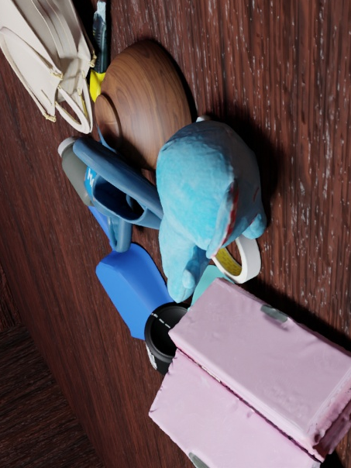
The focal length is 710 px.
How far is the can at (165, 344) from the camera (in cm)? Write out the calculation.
Edges: (178, 303), (159, 373)
Physical size ≈ 9.8 cm
Size in the image = sqrt((178 - 159)^2 + (373 - 303)^2) = 73 px
Depth = focal length * physical size / size in the image = 710 * 9.8 / 73 = 95.3 cm
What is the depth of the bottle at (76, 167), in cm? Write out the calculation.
Edges: (67, 137), (86, 205)
Physical size ≈ 10.7 cm
Size in the image = sqrt((86 - 67)^2 + (205 - 137)^2) = 71 px
Depth = focal length * physical size / size in the image = 710 * 10.7 / 71 = 107.0 cm
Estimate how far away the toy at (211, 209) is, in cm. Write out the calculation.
Edges: (167, 140), (191, 296)
Physical size ≈ 14.7 cm
Size in the image = sqrt((191 - 167)^2 + (296 - 140)^2) = 158 px
Depth = focal length * physical size / size in the image = 710 * 14.7 / 158 = 66.1 cm
